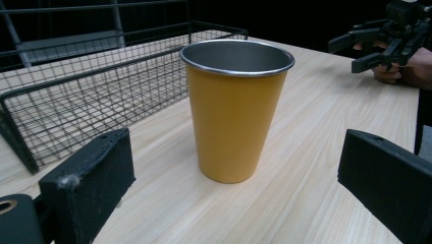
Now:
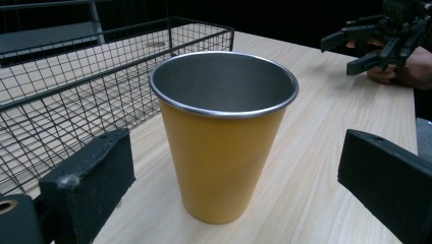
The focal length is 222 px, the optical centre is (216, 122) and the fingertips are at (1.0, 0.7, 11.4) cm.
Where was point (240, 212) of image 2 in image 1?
[248, 175]
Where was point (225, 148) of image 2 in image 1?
[236, 105]
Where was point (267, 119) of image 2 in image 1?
[269, 81]
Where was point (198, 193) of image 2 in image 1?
[211, 151]
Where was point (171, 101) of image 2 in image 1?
[196, 64]
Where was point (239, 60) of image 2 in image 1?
[249, 46]
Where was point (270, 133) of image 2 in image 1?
[273, 96]
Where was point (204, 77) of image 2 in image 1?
[220, 60]
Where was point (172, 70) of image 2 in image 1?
[195, 51]
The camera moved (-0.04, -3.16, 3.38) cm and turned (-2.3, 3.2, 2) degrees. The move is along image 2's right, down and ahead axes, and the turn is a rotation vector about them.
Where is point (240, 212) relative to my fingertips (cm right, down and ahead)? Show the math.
Same point in image 1: (248, 175)
Lens distortion: small
With the camera's turn undone = (248, 175) rotated by (2.3, -3.2, -2) degrees = (237, 164)
Shift in y = 164 - 212 = -48 px
Pixels from centre = 164 - 122 = 42 px
Depth = (focal length * move down - pixels from centre * move ahead) / shift = (222 * (-3.16) - 42 * 3.38) / (-48) = (-701.52 - 141.96) / (-48) = -843.48 / (-48) = 17.6 cm
Right of the camera ≈ 2.0 cm
Down from the camera ≈ 7.3 cm
Offset = (right, down, depth) - fingertips = (2.0, 7.3, 17.6) - (1.0, 0.7, 11.4) = (1.0, 6.6, 6.2) cm
Between the fingers? no
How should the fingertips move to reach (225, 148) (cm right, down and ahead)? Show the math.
Same point in image 1: (236, 105)
Lens distortion: small
With the camera's turn undone = (236, 105) rotated by (2.3, -3.2, -2) degrees = (223, 96)
Shift in y = 96 - 148 = -52 px
Pixels from centre = 96 - 122 = -26 px
Depth = (focal length * move down - pixels from centre * move ahead) / shift = (222 * (-3.16) - (-26) * 3.38) / (-52) = (-701.52 - (-87.88)) / (-52) = -613.64 / (-52) = 11.8 cm
Right of the camera = (x - centre x) * depth / focal length = (225 - 216) * 11.8 / 222 = 0.5 cm
Down from the camera = (y - centre y) * depth / focal length = (148 - 122) * 11.8 / 222 = 1.4 cm
Offset = (right, down, depth) - fingertips = (0.5, 1.4, 11.8) - (1.0, 0.7, 11.4) = (-0.5, 0.7, 0.4) cm
Between the fingers? yes
